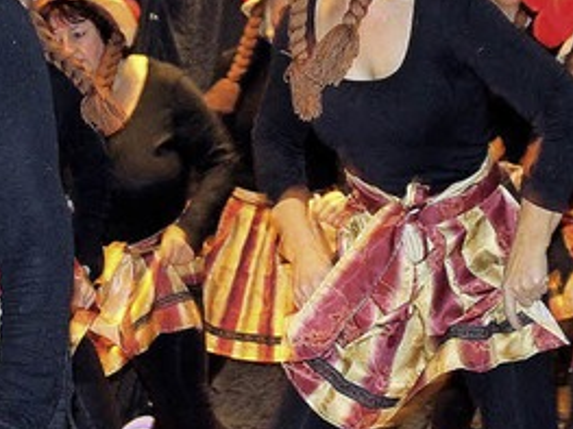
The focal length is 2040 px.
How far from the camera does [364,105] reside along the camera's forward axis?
10.5 feet

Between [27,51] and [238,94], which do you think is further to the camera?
[238,94]

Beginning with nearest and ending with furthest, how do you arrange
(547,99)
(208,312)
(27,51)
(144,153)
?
(27,51)
(547,99)
(144,153)
(208,312)

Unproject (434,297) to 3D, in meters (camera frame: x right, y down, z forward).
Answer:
(0.23, 0.13, 3.22)

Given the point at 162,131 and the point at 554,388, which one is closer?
the point at 554,388

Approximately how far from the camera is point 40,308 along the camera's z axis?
6.90ft

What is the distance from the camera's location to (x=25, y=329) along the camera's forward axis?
210 cm

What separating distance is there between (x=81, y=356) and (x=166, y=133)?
1.29 meters

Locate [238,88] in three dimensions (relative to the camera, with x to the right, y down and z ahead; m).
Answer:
(-0.14, -0.36, 5.80)

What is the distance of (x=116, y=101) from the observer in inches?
185

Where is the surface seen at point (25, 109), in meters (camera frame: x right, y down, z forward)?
(-0.27, -0.11, 2.11)

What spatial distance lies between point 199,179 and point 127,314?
1.17 feet

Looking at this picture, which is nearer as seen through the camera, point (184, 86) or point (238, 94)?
point (184, 86)

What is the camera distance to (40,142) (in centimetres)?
213

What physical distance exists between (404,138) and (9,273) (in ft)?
3.96

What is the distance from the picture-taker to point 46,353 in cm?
211

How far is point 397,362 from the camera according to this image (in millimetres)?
3209

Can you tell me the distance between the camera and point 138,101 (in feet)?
15.5

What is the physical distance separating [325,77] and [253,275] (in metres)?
2.62

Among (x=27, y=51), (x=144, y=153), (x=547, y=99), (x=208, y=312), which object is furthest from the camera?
(x=208, y=312)

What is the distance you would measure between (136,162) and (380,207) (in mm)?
1487

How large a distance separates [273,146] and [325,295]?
31 centimetres

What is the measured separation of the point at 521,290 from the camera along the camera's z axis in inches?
124
